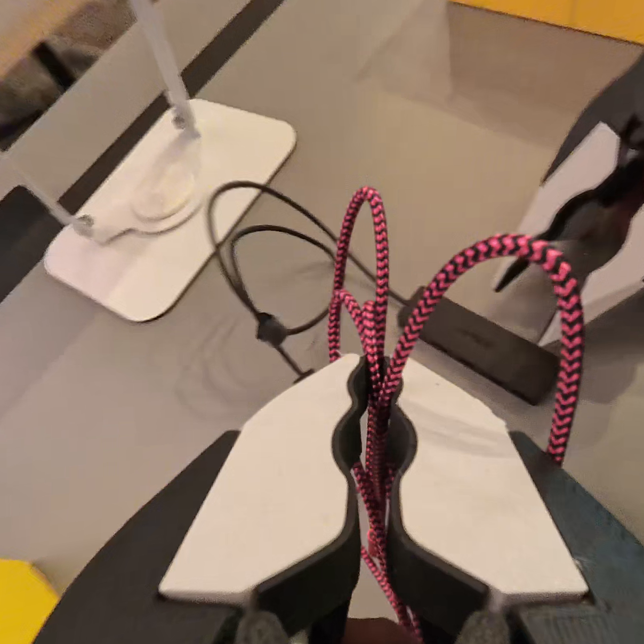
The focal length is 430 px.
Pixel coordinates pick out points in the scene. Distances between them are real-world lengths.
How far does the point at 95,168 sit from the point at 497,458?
532 mm

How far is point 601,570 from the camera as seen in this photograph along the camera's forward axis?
0.181 feet

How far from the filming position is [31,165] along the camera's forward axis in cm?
55.0

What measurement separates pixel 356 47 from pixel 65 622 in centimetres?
51.7

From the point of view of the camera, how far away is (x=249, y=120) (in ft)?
1.510

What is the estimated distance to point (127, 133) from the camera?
20.53 inches

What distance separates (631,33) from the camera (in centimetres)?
35.4

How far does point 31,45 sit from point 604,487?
16.03 inches

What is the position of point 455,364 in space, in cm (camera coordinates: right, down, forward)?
(8.9, 3.0, 27.1)

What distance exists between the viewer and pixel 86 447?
334 mm

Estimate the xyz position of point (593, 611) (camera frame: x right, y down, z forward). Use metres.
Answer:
(0.038, 0.041, 0.050)

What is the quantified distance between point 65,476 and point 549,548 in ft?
1.172

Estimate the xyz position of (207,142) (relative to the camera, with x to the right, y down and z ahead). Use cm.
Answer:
(-10.3, -16.3, 46.5)

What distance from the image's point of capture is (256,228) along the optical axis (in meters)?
0.331

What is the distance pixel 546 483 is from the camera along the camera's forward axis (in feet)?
0.236

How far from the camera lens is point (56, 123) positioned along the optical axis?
577 millimetres

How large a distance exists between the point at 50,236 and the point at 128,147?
120 mm
